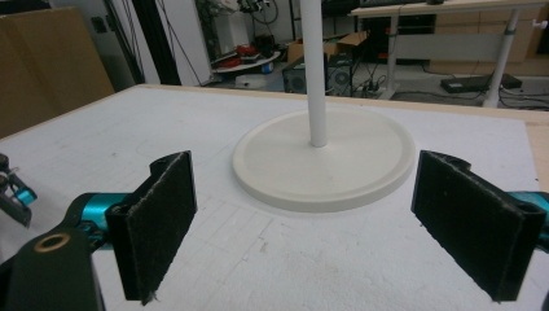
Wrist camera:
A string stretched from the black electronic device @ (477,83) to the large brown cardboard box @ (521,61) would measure 42.7 cm.
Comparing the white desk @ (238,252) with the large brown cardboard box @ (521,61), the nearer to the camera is the white desk.
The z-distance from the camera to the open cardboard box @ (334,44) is 256.8 cm.
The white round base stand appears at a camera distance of 29.5 cm.
